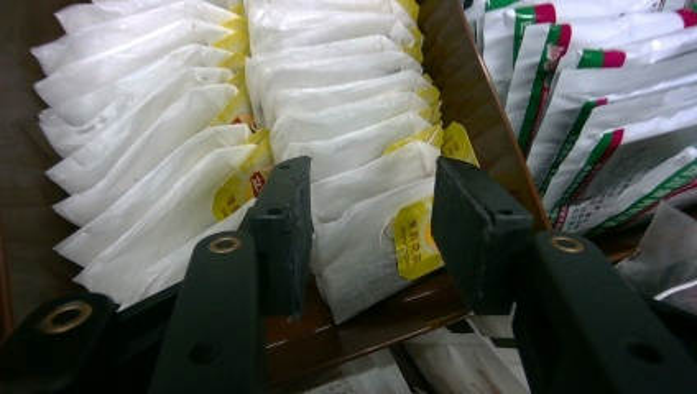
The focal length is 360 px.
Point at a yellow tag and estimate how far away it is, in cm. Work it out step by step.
Pixel: (420, 260)
Opposite edges: (409, 206), (422, 274)
Apparent size = √((422 − 409)² + (274 − 206)²) = 69 px
Real size ≈ 2.4 cm
Depth = focal length × real size / apparent size = 360 × 2.4 / 69 = 12.5 cm
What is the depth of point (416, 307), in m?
0.11
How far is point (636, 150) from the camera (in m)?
0.11
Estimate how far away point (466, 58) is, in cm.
11.3
